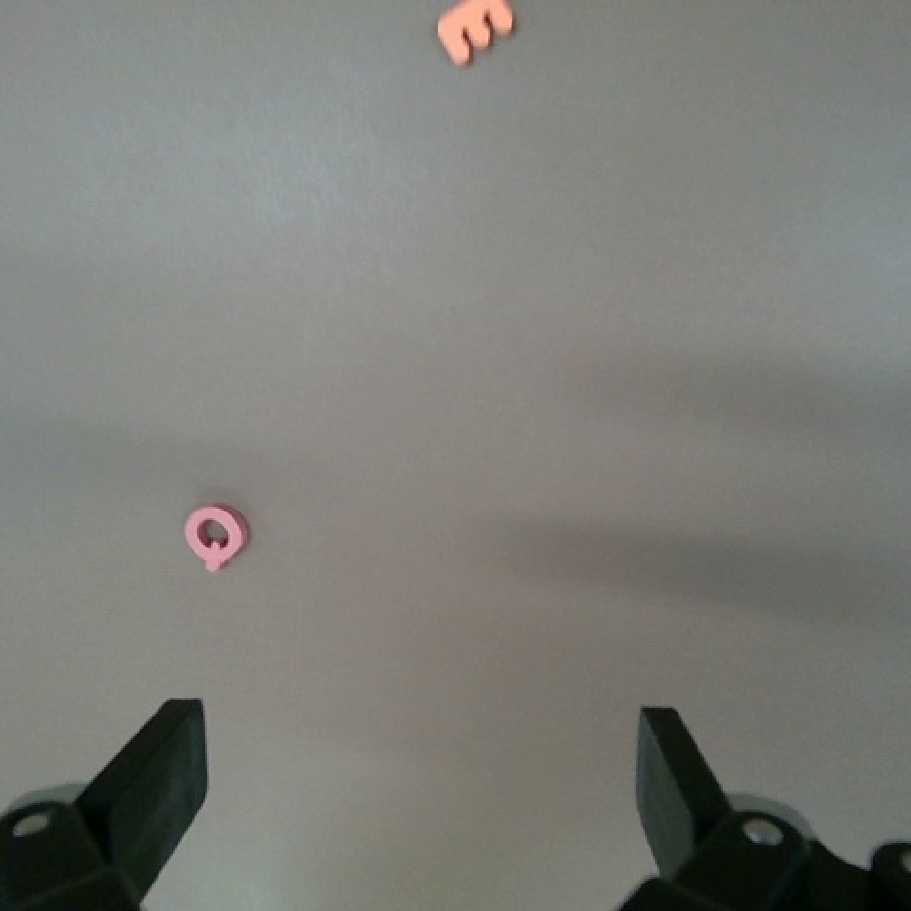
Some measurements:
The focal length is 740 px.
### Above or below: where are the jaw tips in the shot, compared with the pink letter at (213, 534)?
Below.

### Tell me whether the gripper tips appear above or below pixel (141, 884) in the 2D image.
Above.

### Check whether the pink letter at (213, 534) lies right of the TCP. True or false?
False.

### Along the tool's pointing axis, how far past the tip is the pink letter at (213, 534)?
Roughly 0.254 m.

